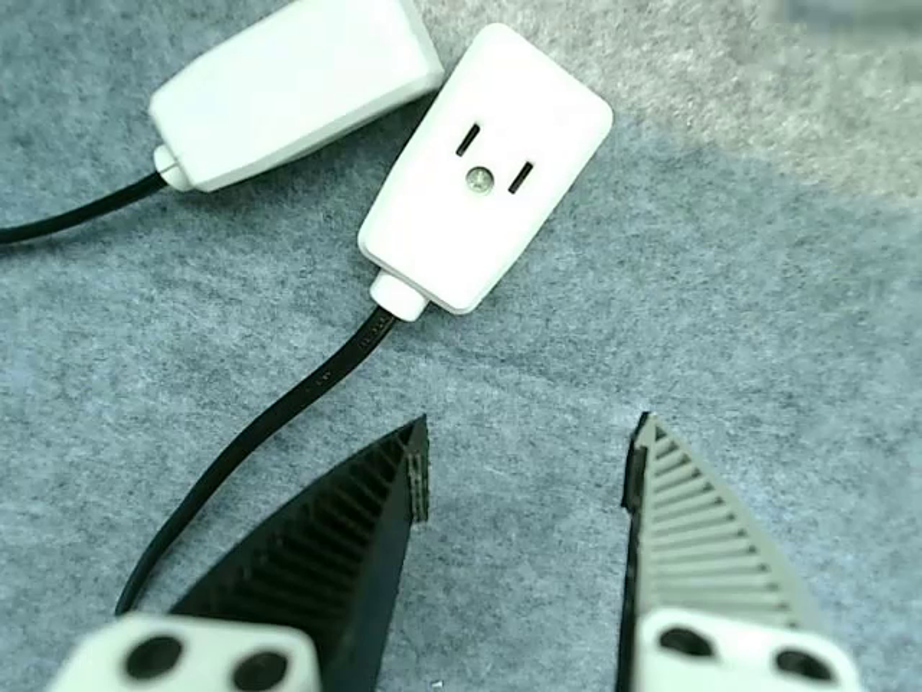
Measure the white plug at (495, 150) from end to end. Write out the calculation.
Actual span ≈ 5.7 cm
Opposite edges: (384, 306), (556, 65)
Span in pixels = √((556 − 384)² + (306 − 65)²) = 296 px
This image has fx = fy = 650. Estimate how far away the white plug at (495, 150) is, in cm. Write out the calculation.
Distance = focal length × actual span ÷ span in pixels = 650 × 5.7 ÷ 296 = 12.5 cm
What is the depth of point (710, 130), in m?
0.142
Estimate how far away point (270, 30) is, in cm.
12.0
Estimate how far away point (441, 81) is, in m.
0.130
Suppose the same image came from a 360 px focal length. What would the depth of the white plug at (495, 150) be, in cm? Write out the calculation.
Distance = focal length × actual span ÷ span in pixels = 360 × 5.7 ÷ 296 = 6.9 cm
